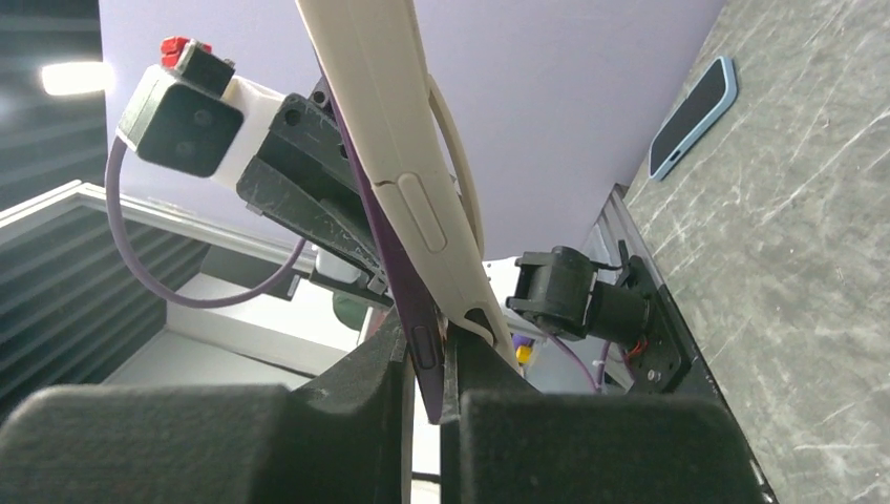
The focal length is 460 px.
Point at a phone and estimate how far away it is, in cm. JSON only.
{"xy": [708, 100], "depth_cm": 50.2}
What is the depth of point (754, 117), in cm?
43.0
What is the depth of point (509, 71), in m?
0.668
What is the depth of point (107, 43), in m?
0.723
